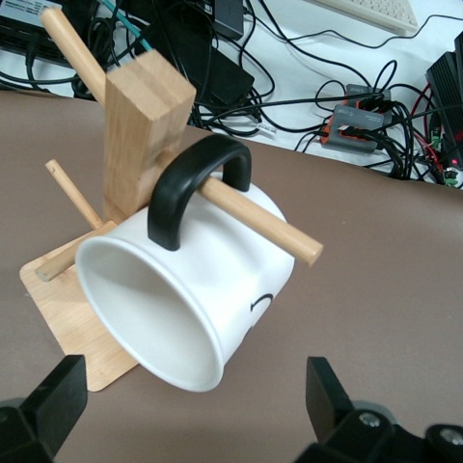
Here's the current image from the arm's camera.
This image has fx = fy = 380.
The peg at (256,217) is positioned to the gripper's right.
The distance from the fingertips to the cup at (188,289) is 40 mm.
